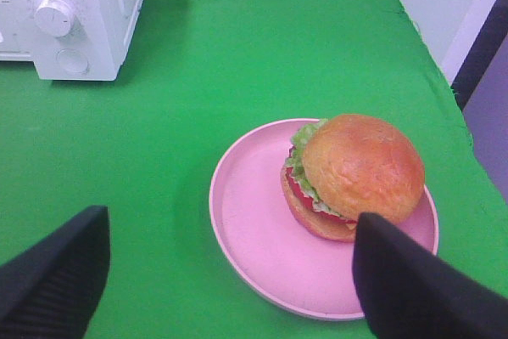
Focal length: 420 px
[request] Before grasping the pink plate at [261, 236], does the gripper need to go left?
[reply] Nope
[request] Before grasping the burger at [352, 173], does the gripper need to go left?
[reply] Nope
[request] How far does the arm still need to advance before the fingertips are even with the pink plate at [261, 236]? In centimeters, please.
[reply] Ignoring sideways offset, the pink plate at [261, 236] is ahead of the fingertips along the gripper's axis by 21.9 centimeters.
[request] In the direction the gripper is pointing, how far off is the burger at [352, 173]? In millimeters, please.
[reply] The burger at [352, 173] lies ahead of the gripper tips, along the gripper axis, by 192 millimeters.
